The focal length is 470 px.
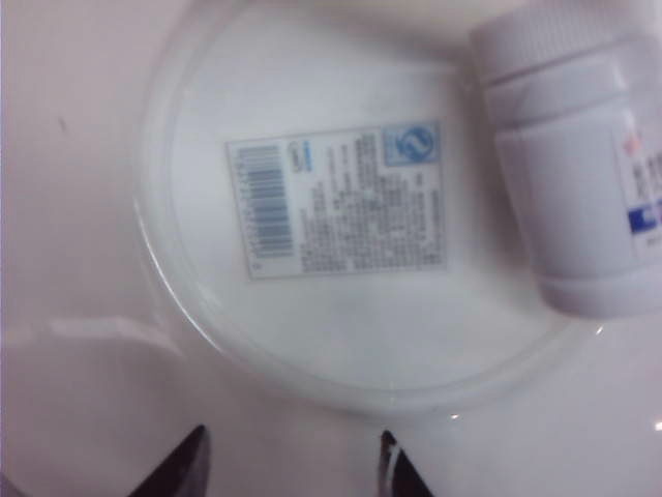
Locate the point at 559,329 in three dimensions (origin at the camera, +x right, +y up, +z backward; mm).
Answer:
(62, -23, -132)

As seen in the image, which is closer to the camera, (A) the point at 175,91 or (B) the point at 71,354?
(A) the point at 175,91

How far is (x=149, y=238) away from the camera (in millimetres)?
143

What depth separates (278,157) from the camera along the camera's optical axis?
12.9 cm

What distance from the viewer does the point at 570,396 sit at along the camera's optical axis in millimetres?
138

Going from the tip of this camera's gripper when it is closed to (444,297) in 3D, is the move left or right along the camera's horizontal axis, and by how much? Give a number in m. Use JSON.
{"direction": "right", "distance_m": 0.040}

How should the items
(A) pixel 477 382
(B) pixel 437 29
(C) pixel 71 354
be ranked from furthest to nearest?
(C) pixel 71 354 → (A) pixel 477 382 → (B) pixel 437 29

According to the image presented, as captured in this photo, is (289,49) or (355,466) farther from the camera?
(355,466)

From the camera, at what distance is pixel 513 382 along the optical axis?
139 millimetres

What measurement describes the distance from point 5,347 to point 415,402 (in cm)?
14.2

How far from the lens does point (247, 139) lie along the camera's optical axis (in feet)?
0.422

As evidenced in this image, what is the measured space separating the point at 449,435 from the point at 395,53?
0.113 meters

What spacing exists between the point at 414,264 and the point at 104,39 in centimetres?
10.4

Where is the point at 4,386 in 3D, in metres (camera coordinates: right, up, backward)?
(-0.121, -0.051, -0.171)

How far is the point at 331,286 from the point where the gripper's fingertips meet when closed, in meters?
0.050

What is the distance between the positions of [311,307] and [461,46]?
3.20 inches

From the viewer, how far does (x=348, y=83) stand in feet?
0.395

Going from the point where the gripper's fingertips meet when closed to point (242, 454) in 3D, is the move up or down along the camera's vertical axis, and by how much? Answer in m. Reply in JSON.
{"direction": "down", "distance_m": 0.034}

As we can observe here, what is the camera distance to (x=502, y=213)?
12.4cm

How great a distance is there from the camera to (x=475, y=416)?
0.145 meters

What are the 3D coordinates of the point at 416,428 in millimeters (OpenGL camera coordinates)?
(25, -57, -149)

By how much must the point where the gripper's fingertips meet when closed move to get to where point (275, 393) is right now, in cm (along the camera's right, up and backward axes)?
(-1.1, -1.1, -5.8)

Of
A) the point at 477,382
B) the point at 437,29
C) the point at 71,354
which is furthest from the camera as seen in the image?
the point at 71,354

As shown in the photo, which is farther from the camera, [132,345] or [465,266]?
[132,345]

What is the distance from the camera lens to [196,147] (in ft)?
0.433
